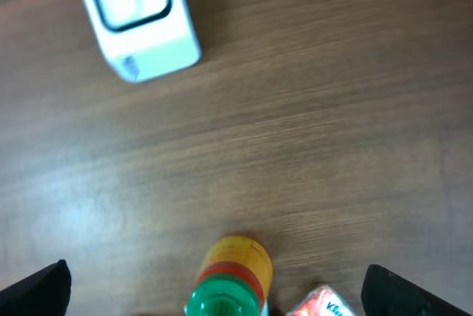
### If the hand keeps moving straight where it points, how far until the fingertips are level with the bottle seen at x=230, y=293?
4.9 centimeters

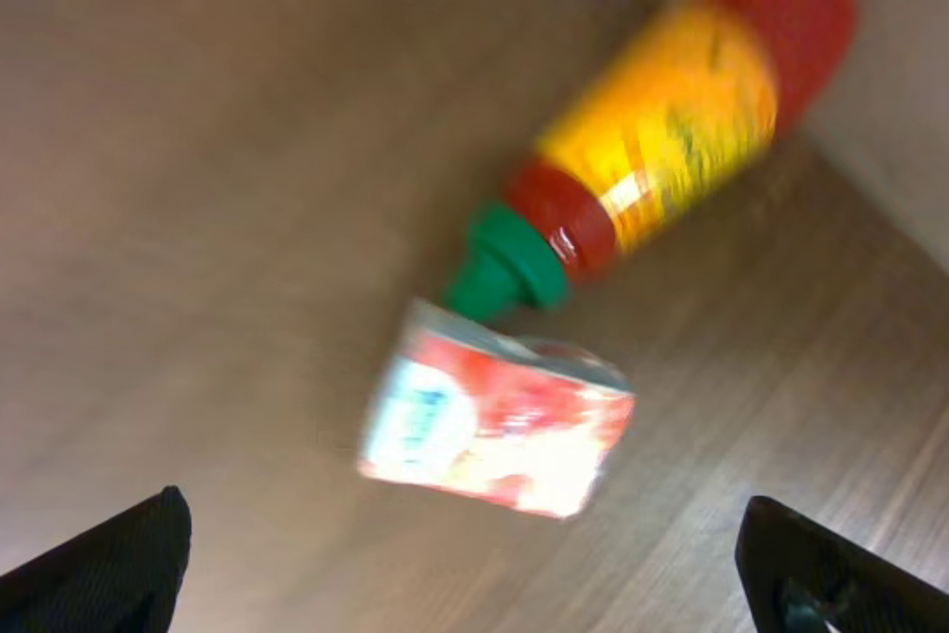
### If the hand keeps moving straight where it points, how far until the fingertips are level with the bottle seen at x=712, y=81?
12.4 centimeters

